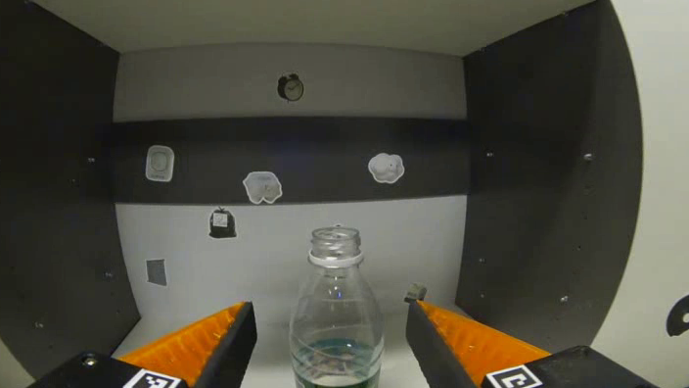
> Is the spot at <101, 290> nearer to the point the photo was taken from than the spot at <195, 254>?
Yes.
> Depth-wise, the spot at <299, 76> or the bottle: which comes first? Reply in plain English.
When the spot at <299, 76> and the bottle are compared by distance to the camera, the closer is the bottle.
> Estimate how far from the lens the spot at <112, 37> is. Reply in plain English.
Measured from the camera, the spot at <112, 37> is 243 mm away.
